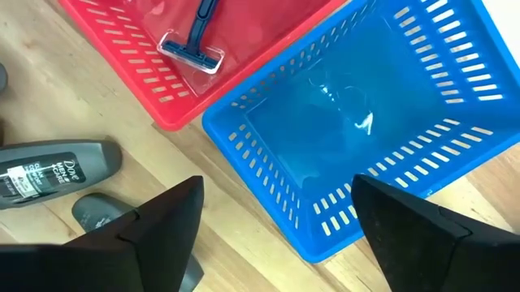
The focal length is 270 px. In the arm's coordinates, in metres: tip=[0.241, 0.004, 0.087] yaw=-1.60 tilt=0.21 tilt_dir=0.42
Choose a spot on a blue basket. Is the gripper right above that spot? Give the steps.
Blue basket: pixel (365, 122)
Going straight down, the gripper lands at: (285, 148)
Error right in the picture: about 0.059 m
Error up in the picture: about 0.021 m
Picture right, in the arm's axes = (cos(yaw), sin(yaw)) = (cos(-1.60), sin(-1.60)) = (-0.029, -1.000)
Picture up, in the arm's axes = (-sin(yaw), cos(yaw)) = (1.000, -0.029)
Move = error right * picture right + error up * picture up = 0.059 * (-0.029, -1.000) + 0.021 * (1.000, -0.029) = (0.019, -0.060) m
New position = tip + move = (0.241, 0.004) + (0.019, -0.060) = (0.260, -0.056) m
Distance to move = sqrt(0.019^2 + (-0.060)^2) = 0.063 m
Lined up (within 0.02 m)? 0.063 >= 0.02, so no
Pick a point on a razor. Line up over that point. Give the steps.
Razor: pixel (195, 48)
Going straight down, the gripper lands at: (285, 148)
Error right in the picture: about -0.062 m
Error up in the picture: about 0.071 m
Picture right, in the arm's axes = (cos(yaw), sin(yaw)) = (cos(-1.60), sin(-1.60)) = (-0.029, -1.000)
Picture up, in the arm's axes = (-sin(yaw), cos(yaw)) = (1.000, -0.029)
Move = error right * picture right + error up * picture up = -0.062 * (-0.029, -1.000) + 0.071 * (1.000, -0.029) = (0.073, 0.060) m
New position = tip + move = (0.241, 0.004) + (0.073, 0.060) = (0.314, 0.064) m
Distance to move = sqrt(0.073^2 + 0.060^2) = 0.094 m
Lined up to begin with (within 0.02 m)? 0.094 >= 0.02, so no
